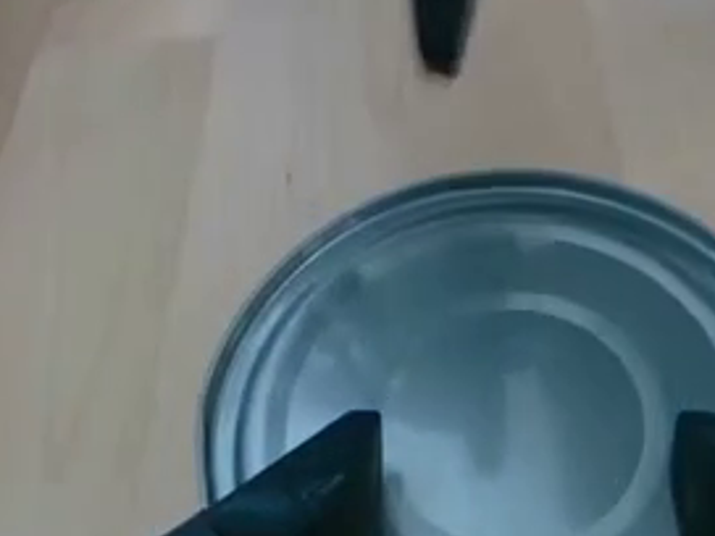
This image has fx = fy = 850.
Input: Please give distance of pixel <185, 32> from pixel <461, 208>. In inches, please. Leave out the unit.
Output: 4.5
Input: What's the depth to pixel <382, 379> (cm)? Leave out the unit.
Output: 11.7
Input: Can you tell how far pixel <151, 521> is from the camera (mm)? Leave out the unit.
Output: 144
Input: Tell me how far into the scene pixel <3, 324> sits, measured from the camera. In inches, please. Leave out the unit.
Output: 6.8
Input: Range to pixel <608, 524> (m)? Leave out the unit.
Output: 0.103
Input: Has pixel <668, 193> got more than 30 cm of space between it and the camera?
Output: nope
